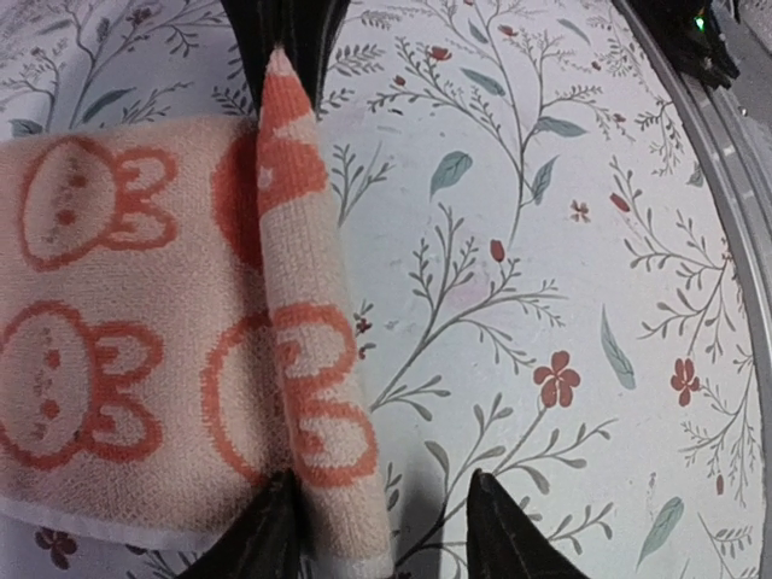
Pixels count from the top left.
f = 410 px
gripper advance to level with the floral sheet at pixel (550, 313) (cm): 5.2
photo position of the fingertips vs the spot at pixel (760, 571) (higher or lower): higher
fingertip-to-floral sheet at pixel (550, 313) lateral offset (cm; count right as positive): 5.6
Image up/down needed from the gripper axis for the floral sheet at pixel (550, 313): up
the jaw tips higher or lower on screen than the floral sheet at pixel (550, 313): lower
